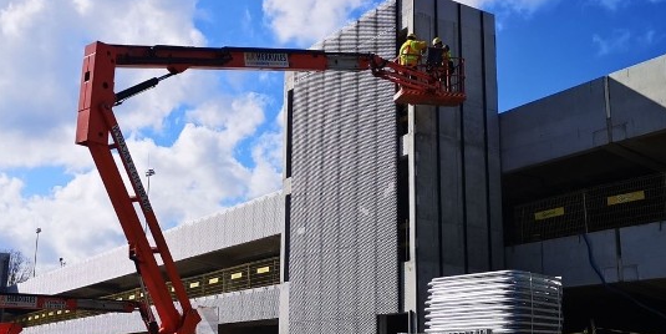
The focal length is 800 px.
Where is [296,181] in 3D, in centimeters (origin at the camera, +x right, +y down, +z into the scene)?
(-106, 42, 2339)

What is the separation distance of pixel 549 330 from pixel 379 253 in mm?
7580

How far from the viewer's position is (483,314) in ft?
41.3

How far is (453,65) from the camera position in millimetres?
20367

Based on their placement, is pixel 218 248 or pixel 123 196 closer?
pixel 123 196

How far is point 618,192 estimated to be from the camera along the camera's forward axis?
69.9 feet

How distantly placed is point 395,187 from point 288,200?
4735 millimetres

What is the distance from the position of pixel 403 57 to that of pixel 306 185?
5790mm

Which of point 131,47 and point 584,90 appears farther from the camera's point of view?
point 584,90

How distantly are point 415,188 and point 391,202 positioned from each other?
0.86m

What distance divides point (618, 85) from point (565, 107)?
1473mm

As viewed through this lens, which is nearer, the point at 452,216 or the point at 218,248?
the point at 452,216

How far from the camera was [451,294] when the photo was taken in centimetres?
1330

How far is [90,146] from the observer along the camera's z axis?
492 inches

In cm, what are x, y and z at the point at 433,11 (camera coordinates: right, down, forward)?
(259, -401, 2113)

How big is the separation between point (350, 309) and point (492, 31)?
8381 mm

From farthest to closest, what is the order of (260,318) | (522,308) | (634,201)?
(260,318) > (634,201) > (522,308)

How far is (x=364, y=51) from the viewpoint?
21.9 m

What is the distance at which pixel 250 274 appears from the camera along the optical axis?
28.7 m

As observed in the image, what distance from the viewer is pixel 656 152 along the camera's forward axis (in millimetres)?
19256

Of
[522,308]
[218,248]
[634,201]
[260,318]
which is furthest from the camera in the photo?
[218,248]

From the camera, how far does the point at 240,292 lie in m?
26.4

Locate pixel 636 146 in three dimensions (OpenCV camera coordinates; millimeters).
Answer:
(6882, -455, 18864)
